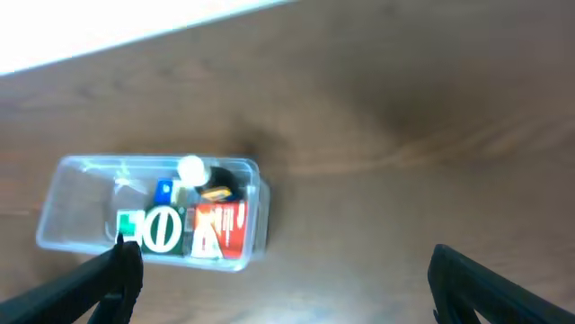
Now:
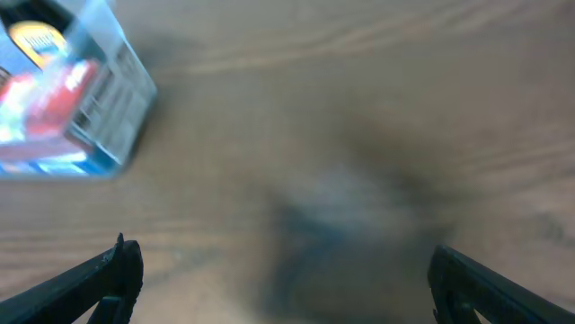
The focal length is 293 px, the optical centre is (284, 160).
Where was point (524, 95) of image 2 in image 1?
[517, 223]
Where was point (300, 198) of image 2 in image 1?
[376, 283]
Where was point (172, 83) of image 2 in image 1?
[279, 185]
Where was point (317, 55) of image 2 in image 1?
[381, 171]
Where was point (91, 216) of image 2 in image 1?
[253, 284]
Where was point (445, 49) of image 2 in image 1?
[471, 175]
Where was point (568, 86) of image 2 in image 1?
[546, 219]
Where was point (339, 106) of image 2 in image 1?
[397, 219]
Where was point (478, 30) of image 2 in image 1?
[497, 159]
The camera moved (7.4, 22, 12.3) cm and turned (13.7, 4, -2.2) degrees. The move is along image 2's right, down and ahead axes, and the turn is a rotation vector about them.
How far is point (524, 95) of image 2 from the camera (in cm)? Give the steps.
Same point in image 1: (517, 223)
Lens distortion: small
Corrected for the turn = (517, 223) rotated by (-13.7, -4, 2.2) degrees = (499, 305)
Disparity in y = 305 − 95 = 210 px
Pixels from centre = 305 − 160 = 145 px
Depth = (focal length × move down − pixels from centre × move ahead) ÷ disparity = (293 × 22 − 145 × 12.3) ÷ 210 = (6446 − 1783.5) ÷ 210 = 4662.5 ÷ 210 = 22.2 cm
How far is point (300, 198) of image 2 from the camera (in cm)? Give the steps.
Same point in image 1: (376, 283)
Lens distortion: small
Corrected for the turn = (376, 283) rotated by (-13.7, -4, 2.2) degrees = (359, 377)
Disparity in y = 377 − 198 = 179 px
Pixels from centre = 377 − 160 = 217 px
Depth = (focal length × move down − pixels from centre × move ahead) ÷ disparity = (293 × 22 − 217 × 12.3) ÷ 179 = (6446 − 2669.1) ÷ 179 = 3776.9 ÷ 179 = 21.1 cm
